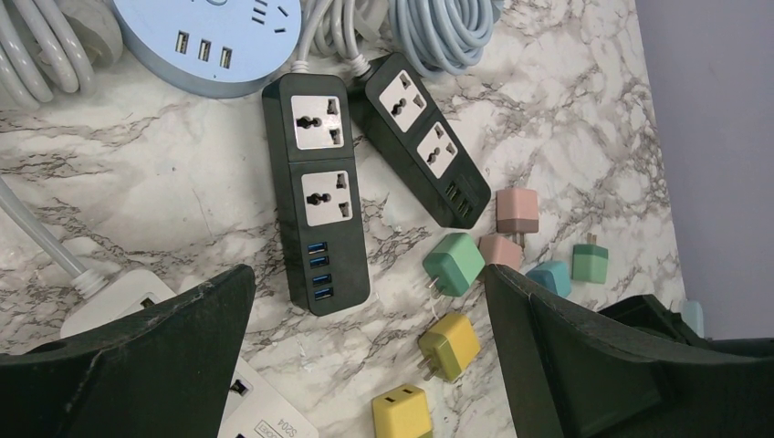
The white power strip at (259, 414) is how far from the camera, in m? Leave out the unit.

0.237

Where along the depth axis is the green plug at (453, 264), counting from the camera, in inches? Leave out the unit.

13.4

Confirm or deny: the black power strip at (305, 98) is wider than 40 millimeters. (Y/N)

Y

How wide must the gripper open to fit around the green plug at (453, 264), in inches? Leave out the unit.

2.1

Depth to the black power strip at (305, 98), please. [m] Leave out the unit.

0.252

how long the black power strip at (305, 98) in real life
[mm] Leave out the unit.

157

